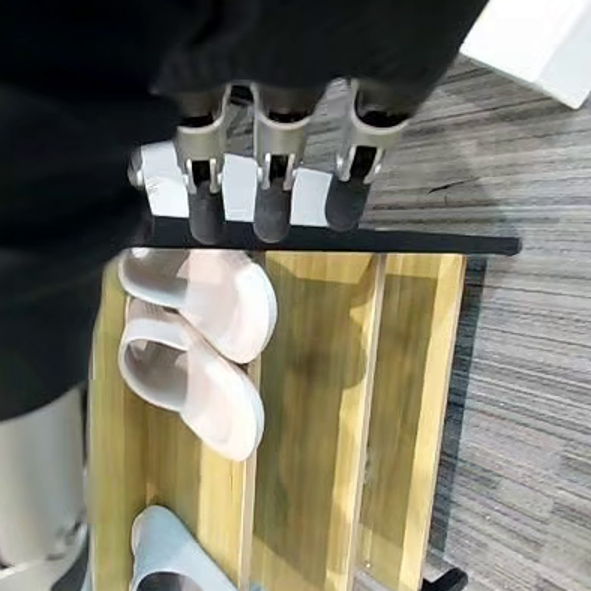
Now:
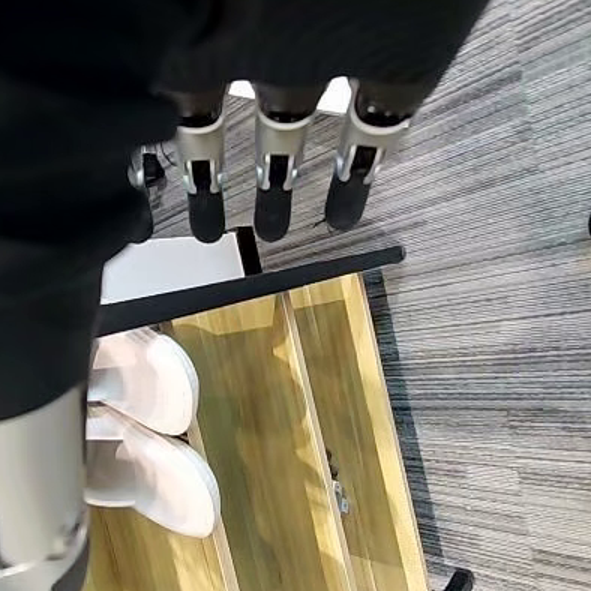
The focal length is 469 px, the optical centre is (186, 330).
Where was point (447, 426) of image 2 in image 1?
[497, 435]
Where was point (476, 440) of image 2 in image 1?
[522, 458]
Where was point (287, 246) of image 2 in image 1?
[393, 205]
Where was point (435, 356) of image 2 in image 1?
[512, 363]
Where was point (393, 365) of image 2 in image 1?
[464, 359]
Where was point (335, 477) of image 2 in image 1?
[367, 447]
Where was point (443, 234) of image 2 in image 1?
[572, 239]
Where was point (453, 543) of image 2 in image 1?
[459, 544]
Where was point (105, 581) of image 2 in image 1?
[134, 465]
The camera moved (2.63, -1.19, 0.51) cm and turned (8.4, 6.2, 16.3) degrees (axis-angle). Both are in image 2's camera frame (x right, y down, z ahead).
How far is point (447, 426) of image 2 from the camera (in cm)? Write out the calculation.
Match in image 1: (497, 435)
Lens distortion: small
Without the rotation = (497, 435) rotated by (-8.4, -6.2, -16.3) degrees = (462, 417)
Parallax in x = 462 - 447 = 15 px
Pixels from centre = 462 - 186 = 276 px
Depth = (focal length · move right - pixels from centre · move ahead) / parallax = (469 · 2.63 - 276 · 0.51) / 15 = (1233.47 - 140.76) / 15 = 1092.71 / 15 = 72.8 cm
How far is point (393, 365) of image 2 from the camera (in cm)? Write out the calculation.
Match in image 1: (464, 359)
Lens distortion: small
Without the rotation = (464, 359) rotated by (-8.4, -6.2, -16.3) degrees = (408, 355)
Parallax in x = 408 - 393 = 15 px
Pixels from centre = 408 - 186 = 222 px
Depth = (focal length · move right - pixels from centre · move ahead) / parallax = (469 · 2.63 - 222 · 0.51) / 15 = (1233.47 - 113.22) / 15 = 1120.25 / 15 = 74.7 cm
